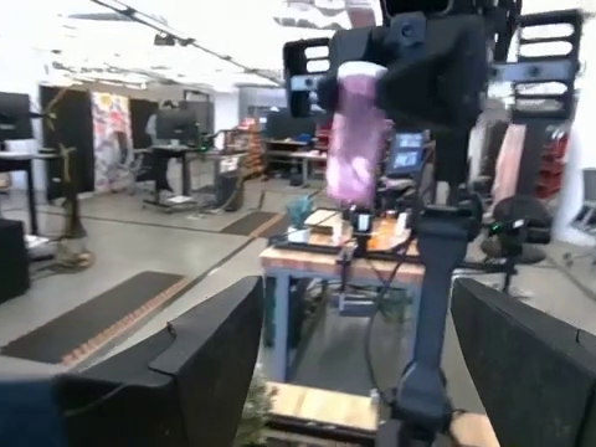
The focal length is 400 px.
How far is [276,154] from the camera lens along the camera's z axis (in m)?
6.054

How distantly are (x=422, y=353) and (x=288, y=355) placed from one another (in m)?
1.446

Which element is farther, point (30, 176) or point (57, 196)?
point (57, 196)

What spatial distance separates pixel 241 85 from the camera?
18.889 feet

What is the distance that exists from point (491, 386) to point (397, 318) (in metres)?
2.779

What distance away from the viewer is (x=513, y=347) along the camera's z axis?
7.7cm

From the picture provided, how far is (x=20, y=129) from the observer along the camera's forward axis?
3.659 meters

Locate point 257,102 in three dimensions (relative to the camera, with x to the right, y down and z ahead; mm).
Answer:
(-569, -1734, 5837)

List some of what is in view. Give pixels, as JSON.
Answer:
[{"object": "bottle", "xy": [356, 137]}]

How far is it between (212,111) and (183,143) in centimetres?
63.8

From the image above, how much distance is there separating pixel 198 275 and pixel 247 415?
10.696ft

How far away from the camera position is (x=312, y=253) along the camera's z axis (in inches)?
71.30

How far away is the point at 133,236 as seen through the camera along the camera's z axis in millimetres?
4744

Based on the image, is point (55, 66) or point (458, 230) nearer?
point (458, 230)

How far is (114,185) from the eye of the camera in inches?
227.62

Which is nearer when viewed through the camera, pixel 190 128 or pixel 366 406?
pixel 366 406

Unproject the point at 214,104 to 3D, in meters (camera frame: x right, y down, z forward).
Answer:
(-1.177, -1.680, 5.812)

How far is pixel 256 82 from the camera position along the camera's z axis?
5.727m
